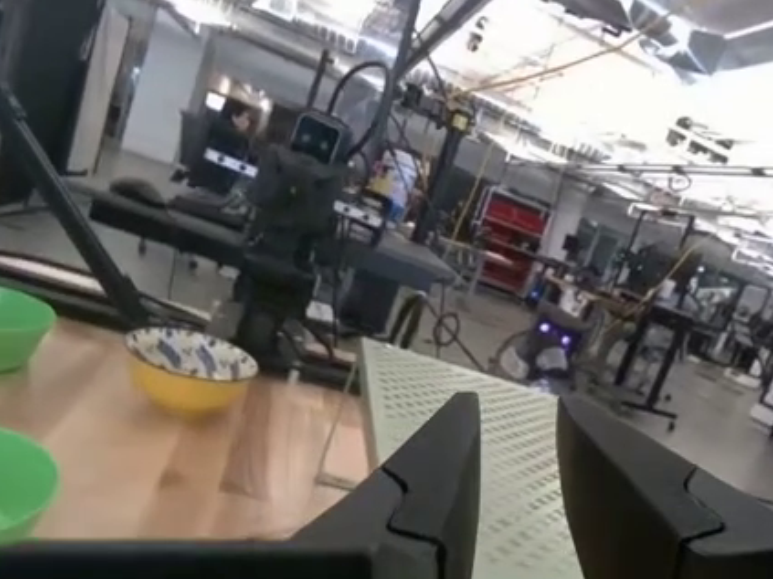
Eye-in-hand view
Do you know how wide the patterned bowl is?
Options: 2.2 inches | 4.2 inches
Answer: 4.2 inches
